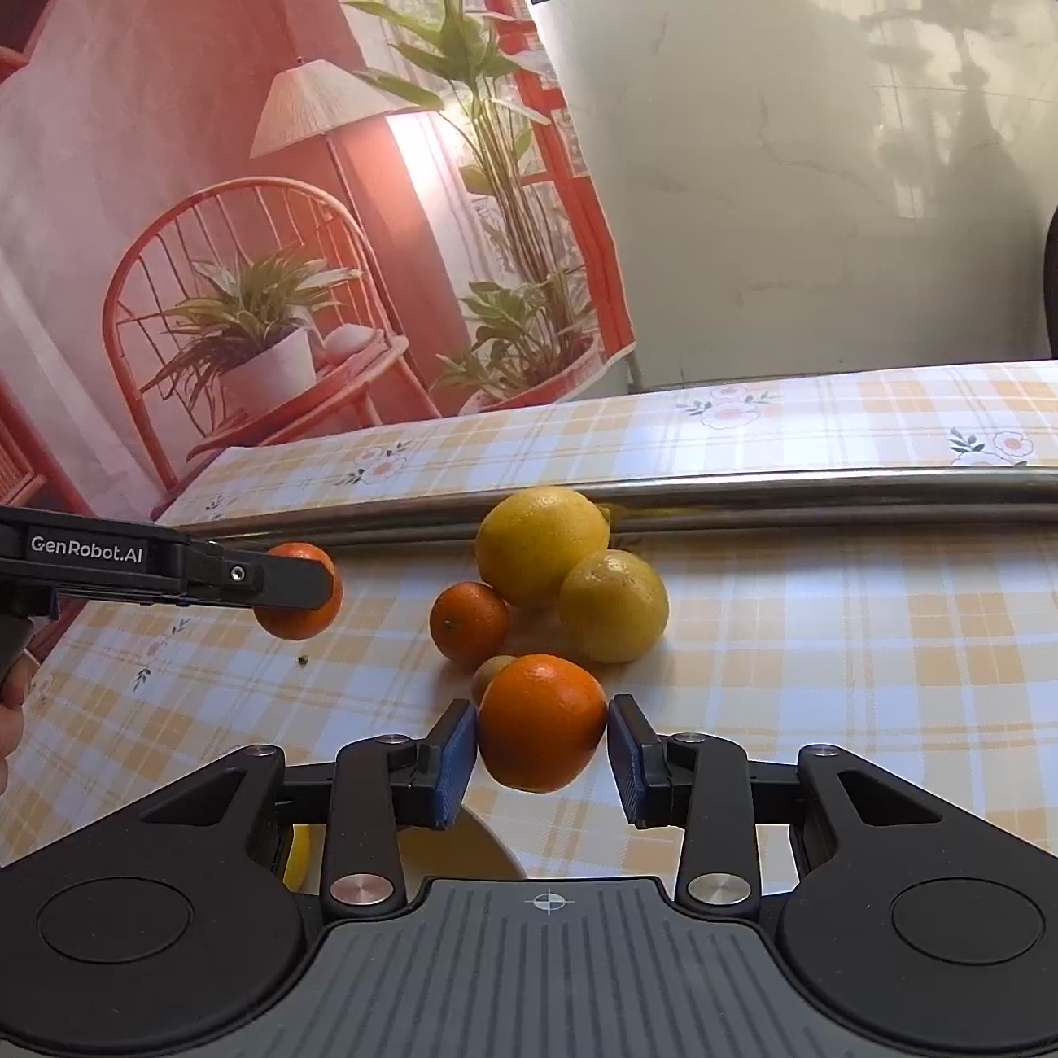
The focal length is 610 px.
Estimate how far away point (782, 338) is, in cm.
124.2
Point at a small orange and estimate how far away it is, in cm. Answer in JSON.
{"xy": [539, 710], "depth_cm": 13.0}
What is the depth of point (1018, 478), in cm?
22.1
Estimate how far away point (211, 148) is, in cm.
56.3
